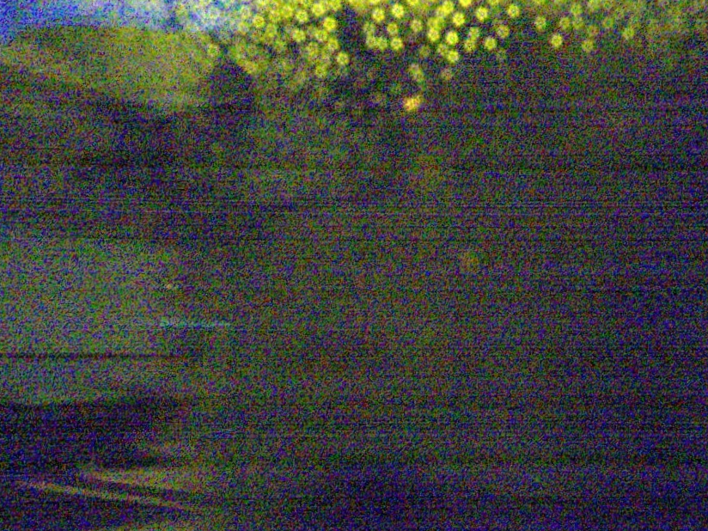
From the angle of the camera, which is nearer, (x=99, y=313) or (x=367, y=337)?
(x=367, y=337)

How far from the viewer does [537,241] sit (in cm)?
336

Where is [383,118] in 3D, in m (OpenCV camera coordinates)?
(0.15, -0.64, 3.95)

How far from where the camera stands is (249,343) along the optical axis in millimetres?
4521

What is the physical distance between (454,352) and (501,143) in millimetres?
883

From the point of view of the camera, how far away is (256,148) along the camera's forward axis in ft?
14.8

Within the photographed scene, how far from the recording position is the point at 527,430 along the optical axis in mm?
3324

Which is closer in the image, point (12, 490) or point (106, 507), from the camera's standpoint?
point (106, 507)

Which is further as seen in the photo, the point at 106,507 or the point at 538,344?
the point at 106,507

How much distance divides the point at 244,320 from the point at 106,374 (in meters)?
3.76

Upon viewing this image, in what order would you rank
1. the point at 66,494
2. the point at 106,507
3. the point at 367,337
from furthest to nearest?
the point at 66,494, the point at 106,507, the point at 367,337

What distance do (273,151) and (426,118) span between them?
0.93m

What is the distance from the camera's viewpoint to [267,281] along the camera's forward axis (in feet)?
14.6

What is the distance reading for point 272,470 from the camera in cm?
434

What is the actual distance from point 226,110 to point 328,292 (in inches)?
48.3

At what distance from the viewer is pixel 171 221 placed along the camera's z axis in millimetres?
4458

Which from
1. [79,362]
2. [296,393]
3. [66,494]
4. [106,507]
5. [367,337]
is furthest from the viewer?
[66,494]

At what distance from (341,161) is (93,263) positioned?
4.50 metres

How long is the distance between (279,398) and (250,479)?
443mm

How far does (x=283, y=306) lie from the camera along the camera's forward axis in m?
4.36

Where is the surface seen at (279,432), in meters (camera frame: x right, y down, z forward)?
(-0.36, 0.81, 4.32)

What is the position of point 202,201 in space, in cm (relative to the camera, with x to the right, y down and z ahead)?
(-78, -32, 473)

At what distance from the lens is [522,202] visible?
11.3ft
